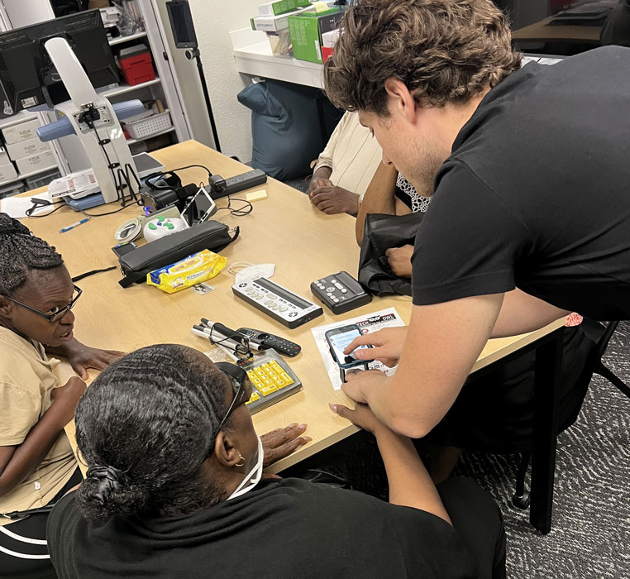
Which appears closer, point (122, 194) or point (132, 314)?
point (132, 314)

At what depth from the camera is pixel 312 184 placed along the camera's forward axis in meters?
2.37

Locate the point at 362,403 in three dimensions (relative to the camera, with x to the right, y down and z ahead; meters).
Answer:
(0.10, 0.23, 1.18)

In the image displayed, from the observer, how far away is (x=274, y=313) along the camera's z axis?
1.49m

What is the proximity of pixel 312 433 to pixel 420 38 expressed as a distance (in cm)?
73

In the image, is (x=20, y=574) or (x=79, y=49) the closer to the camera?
(x=20, y=574)

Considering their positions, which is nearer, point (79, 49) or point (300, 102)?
point (79, 49)

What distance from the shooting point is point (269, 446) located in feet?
3.64

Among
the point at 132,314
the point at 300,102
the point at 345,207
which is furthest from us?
the point at 300,102

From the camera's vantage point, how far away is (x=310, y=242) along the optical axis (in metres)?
1.86

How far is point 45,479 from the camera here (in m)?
1.35

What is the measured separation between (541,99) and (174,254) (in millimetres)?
1279

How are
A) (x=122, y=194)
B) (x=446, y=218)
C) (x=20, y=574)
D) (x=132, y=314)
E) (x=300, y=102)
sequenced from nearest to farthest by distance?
(x=446, y=218), (x=20, y=574), (x=132, y=314), (x=122, y=194), (x=300, y=102)

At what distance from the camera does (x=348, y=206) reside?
2074 mm

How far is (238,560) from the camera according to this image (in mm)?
756

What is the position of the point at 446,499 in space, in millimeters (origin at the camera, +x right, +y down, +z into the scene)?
(271, 433, 1216)

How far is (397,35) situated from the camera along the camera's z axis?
0.90 meters

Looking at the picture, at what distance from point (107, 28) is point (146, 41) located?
266 mm

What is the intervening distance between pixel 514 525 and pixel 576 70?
1.32 m

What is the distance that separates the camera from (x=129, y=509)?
789 mm

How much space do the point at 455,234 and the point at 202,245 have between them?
1.23 m

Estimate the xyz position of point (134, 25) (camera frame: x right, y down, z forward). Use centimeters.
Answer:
(-126, -185, 411)

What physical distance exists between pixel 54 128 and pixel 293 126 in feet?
6.25
